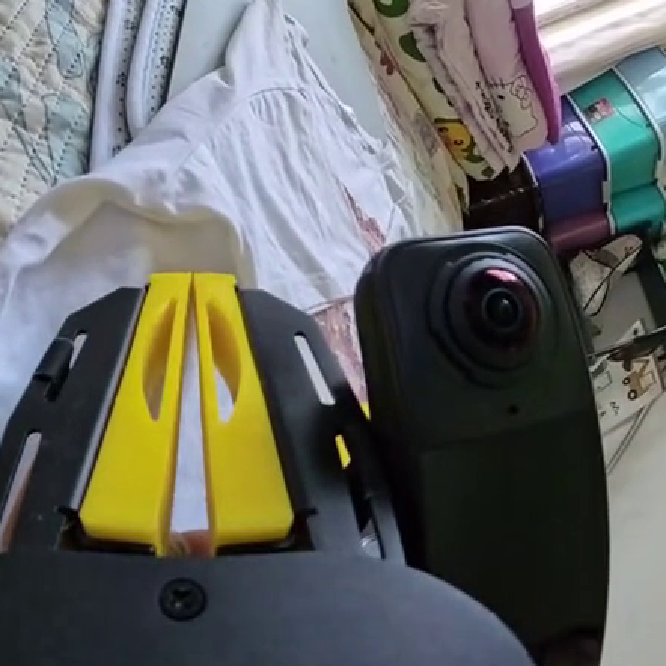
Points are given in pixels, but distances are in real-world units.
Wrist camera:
Query: The spot at pixel [45, 178] to the spot at pixel [461, 47], how far? A rough figure will do.
Result: Best guess: 124 centimetres.
Query: Is the camera closer to the spot at pixel [523, 5] than to the spot at pixel [336, 51]?
Result: no
Query: How far apart are the spot at pixel [336, 51] and the spot at pixel [523, 5] in real space, point to point? A rough figure will do.
Result: Roughly 79 centimetres.
Query: Guess how far the spot at pixel [421, 95] is from the lens. A rough figure will do.
Result: Looks like 119 centimetres.
